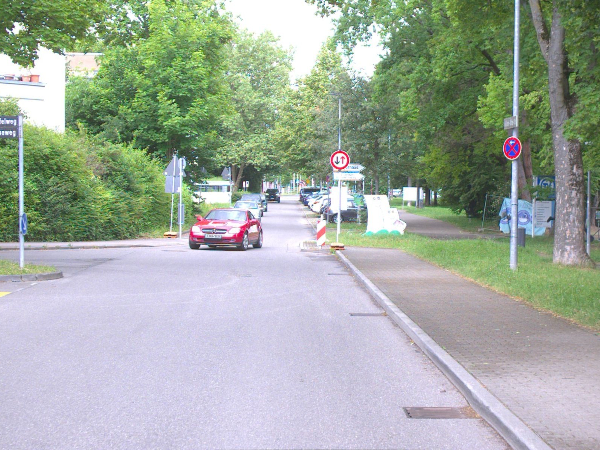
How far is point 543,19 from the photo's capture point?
2748 cm

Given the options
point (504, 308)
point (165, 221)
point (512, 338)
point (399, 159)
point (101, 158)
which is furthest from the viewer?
point (399, 159)

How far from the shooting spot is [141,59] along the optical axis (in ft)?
205

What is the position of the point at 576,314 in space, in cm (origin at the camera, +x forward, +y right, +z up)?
(1583, 341, -109)

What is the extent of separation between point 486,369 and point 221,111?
166 ft

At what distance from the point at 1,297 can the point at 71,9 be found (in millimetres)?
8610

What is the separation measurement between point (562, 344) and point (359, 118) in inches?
1657

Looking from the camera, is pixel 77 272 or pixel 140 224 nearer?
pixel 77 272

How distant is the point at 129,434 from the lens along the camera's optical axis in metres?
8.53

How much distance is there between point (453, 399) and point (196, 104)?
5200 cm

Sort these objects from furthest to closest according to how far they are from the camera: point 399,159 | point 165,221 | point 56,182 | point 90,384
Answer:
1. point 399,159
2. point 165,221
3. point 56,182
4. point 90,384

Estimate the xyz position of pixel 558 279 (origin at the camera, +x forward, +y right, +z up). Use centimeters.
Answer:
(2125, 428, -90)

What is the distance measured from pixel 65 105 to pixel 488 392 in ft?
146

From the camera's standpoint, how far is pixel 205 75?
2378 inches

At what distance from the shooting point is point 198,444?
26.6 feet

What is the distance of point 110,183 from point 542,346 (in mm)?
30666

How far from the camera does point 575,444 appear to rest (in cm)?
761

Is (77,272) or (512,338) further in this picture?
(77,272)

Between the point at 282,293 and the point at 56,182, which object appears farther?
the point at 56,182

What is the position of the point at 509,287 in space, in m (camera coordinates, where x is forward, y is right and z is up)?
(20.70, 3.39, -1.01)

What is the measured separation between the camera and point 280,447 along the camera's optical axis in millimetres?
8059

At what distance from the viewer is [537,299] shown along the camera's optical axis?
1820cm

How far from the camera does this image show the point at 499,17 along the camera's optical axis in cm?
2948
